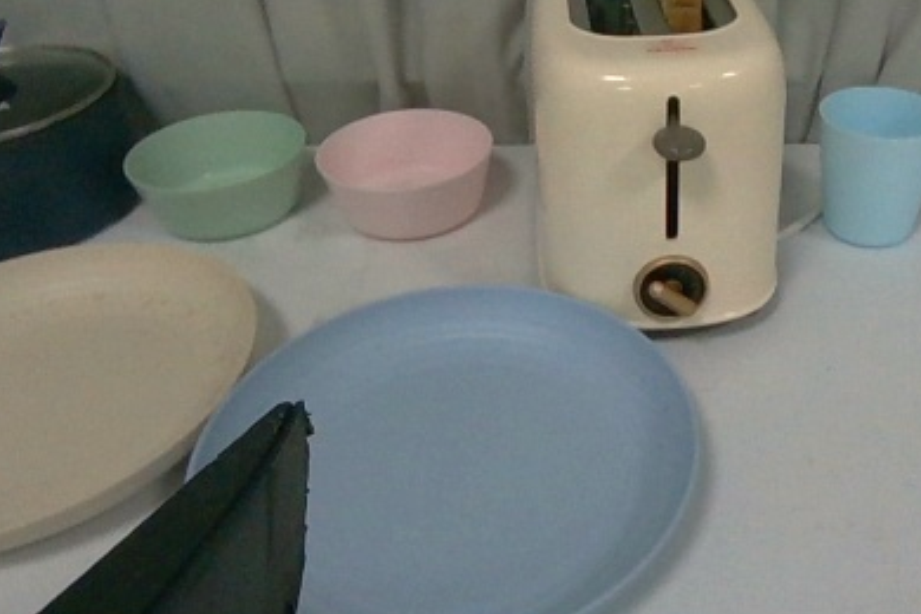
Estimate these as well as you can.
Horizontally, relative to the toaster, is the blue plate located at (506, 447) left or right in the picture?
Answer: Left.
Which way in the image, up or down, should the robot move the blue plate located at (506, 447) to put it at the toaster?
Answer: Up.
